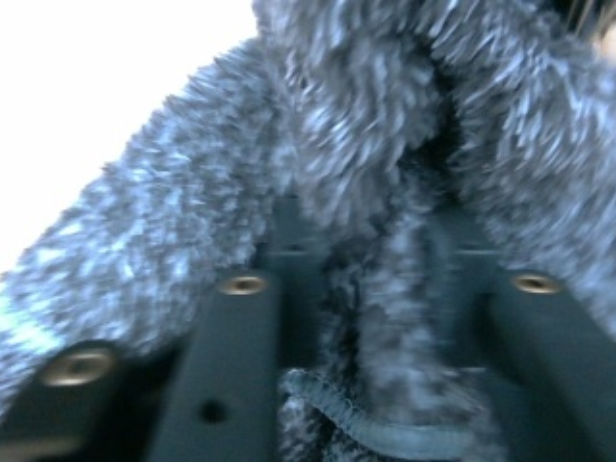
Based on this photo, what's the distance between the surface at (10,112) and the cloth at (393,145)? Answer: 158 mm
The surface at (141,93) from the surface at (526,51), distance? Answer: 132 mm
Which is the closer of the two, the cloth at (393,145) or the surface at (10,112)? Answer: the cloth at (393,145)
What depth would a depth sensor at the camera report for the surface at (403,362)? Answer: 87 mm
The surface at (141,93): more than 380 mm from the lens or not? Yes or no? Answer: no
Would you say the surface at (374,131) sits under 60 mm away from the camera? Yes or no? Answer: no
